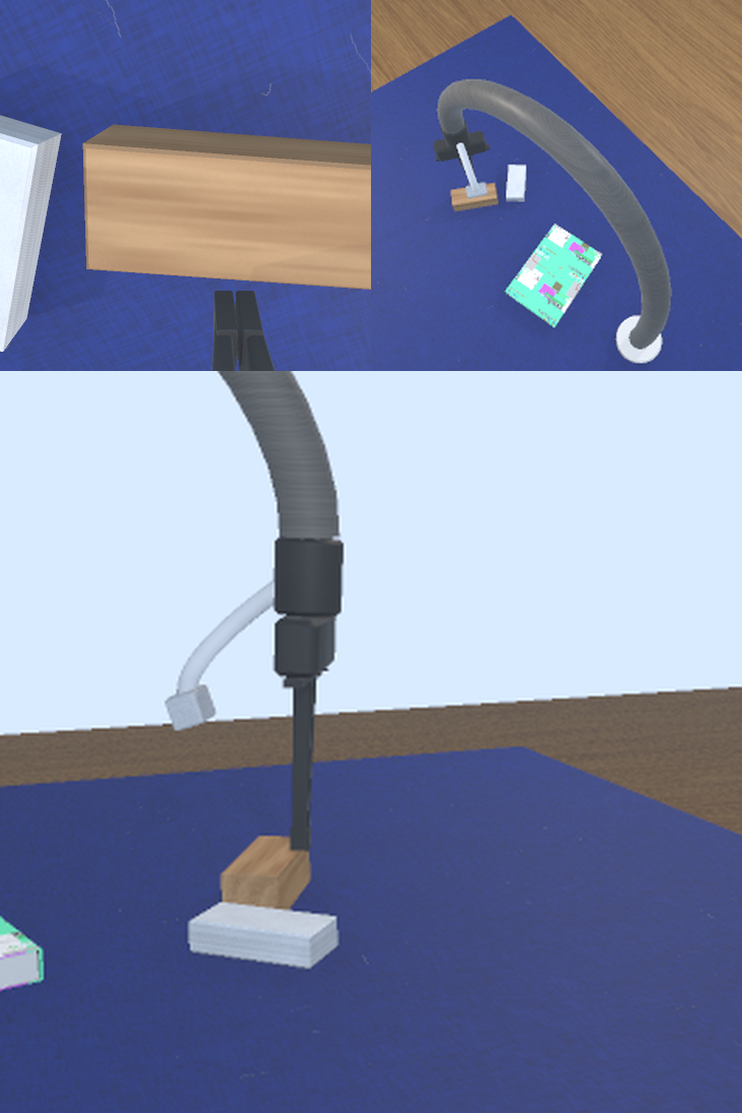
[request] which direction should the robot hand go, and how much, to face the block at x=254, y=207 straight on
Report lengths in meters. Digits only. Count right and up as positive.
[reply] 0.006, 0.030
[request] I need the approach-axis distance from the fingertips to the block at x=254, y=207. Report lengths in meters. Digits only.
[reply] 0.007
